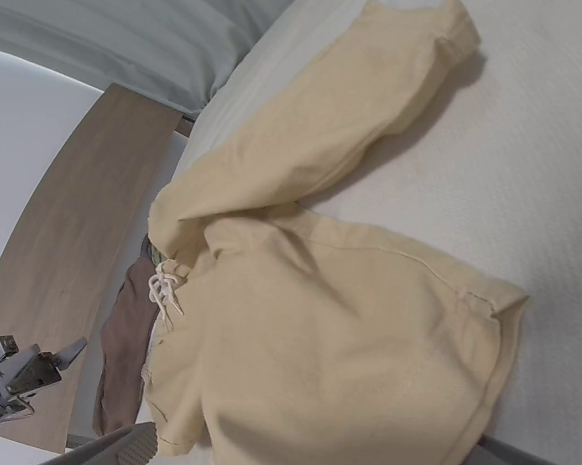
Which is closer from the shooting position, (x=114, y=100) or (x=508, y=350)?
(x=508, y=350)

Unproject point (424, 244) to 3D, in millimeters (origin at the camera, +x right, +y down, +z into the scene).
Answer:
(57, 4, 118)

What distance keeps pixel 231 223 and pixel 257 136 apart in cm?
10.9

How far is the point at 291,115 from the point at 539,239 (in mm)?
220

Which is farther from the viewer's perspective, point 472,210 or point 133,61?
point 133,61

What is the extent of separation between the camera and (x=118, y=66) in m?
1.138

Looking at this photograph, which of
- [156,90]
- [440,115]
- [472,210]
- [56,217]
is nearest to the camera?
[472,210]

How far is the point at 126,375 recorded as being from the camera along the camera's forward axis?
1.338 feet

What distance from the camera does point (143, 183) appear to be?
3.652 feet

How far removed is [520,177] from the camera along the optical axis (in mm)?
92

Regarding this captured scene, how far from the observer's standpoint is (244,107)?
1.831 ft

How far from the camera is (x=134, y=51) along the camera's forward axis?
3.559 feet

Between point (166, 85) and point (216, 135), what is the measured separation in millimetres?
846

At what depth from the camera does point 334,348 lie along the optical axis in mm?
118

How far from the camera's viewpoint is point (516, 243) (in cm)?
8.6

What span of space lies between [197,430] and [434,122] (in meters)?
0.249

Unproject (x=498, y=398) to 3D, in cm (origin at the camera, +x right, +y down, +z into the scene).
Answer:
(6.7, 5.0, 6.9)

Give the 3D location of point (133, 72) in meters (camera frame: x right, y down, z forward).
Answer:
(-0.722, -0.772, 1.173)

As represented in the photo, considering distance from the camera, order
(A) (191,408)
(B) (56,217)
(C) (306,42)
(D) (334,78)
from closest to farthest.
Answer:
1. (A) (191,408)
2. (D) (334,78)
3. (C) (306,42)
4. (B) (56,217)

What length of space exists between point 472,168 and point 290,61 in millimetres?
421

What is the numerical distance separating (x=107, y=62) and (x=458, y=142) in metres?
1.549

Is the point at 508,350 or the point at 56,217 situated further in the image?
the point at 56,217

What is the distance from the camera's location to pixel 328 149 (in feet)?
0.533
